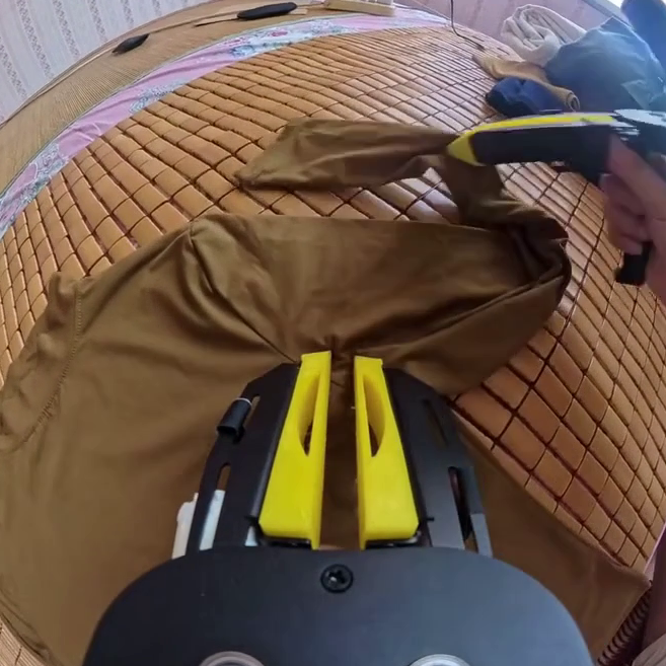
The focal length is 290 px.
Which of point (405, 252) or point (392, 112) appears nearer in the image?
point (405, 252)

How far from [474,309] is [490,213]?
0.084 m

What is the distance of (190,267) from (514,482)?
253 mm

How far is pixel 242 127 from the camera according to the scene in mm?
238

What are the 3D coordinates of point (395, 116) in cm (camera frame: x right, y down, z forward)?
(6.4, -23.6, 25.5)

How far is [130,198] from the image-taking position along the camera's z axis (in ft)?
0.676

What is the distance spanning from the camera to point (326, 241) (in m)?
0.192

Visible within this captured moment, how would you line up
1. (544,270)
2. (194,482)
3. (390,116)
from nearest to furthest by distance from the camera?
(194,482) → (544,270) → (390,116)

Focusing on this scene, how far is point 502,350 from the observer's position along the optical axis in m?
0.166

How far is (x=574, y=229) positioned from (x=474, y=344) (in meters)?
0.205

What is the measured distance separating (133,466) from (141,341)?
80 mm

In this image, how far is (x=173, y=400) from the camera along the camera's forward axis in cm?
15.4

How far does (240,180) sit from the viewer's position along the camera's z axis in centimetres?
21.2

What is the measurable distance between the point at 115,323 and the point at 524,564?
0.324 metres

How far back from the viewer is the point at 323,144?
0.218 meters

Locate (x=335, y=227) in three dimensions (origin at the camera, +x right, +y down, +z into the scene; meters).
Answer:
(0.001, -0.075, 0.196)

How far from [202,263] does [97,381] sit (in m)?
0.109

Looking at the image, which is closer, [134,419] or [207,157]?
[134,419]

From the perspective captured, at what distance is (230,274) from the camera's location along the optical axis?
0.588 feet

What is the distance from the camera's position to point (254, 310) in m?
0.174

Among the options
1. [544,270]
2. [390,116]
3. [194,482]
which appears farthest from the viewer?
[390,116]

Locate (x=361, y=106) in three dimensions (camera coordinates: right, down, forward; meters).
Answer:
(0.028, -0.249, 0.258)

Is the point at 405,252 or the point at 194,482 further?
the point at 405,252
